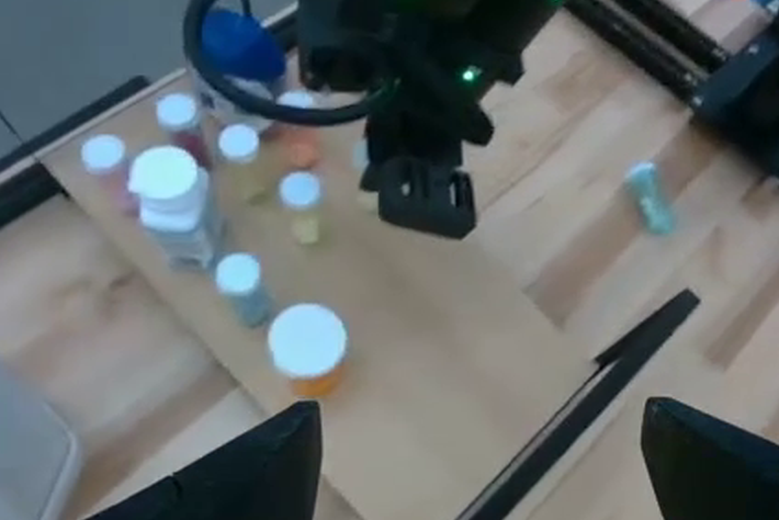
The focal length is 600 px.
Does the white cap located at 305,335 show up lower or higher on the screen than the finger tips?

higher

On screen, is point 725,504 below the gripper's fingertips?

yes

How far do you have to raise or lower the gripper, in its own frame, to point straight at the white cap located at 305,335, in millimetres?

down 71mm

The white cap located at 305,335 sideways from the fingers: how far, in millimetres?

left 83mm

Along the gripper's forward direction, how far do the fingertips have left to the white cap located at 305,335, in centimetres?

23.1cm

